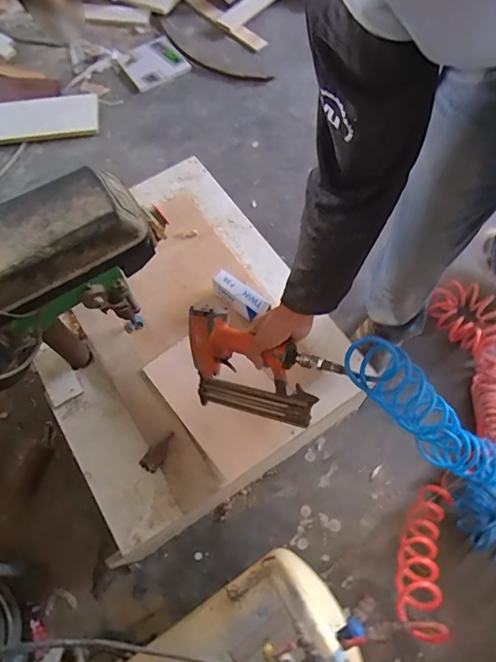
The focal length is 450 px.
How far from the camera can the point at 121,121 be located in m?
1.417

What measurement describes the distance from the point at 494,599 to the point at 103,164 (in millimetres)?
1492

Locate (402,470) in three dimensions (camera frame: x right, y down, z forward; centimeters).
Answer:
(33.8, 30.3, 98.9)

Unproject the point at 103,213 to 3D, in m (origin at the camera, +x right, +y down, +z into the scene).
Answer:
(-0.188, -0.152, 0.589)

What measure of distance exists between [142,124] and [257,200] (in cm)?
46.8

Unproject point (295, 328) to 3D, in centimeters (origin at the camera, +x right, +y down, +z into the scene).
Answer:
(7.2, -0.4, 68.2)

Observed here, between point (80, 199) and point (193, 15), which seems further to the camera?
point (193, 15)

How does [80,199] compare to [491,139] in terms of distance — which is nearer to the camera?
[491,139]

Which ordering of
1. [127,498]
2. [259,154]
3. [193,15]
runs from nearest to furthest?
[127,498]
[259,154]
[193,15]

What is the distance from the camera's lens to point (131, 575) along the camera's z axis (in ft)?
3.059

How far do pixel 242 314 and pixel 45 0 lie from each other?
1386 millimetres

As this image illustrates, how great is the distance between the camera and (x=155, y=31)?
1546 millimetres

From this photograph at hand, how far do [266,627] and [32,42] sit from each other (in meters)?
1.778

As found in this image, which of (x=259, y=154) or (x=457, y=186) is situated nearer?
(x=457, y=186)

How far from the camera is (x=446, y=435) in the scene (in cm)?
76.0

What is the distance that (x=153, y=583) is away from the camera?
924 mm

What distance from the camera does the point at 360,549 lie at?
3.081ft

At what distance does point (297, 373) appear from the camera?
0.831 meters

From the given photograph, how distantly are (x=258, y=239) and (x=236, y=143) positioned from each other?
0.557m

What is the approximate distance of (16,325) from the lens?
65.0cm

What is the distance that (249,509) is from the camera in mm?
979

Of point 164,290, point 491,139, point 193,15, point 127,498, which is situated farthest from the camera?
point 193,15

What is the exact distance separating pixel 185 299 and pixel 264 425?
1.022 feet
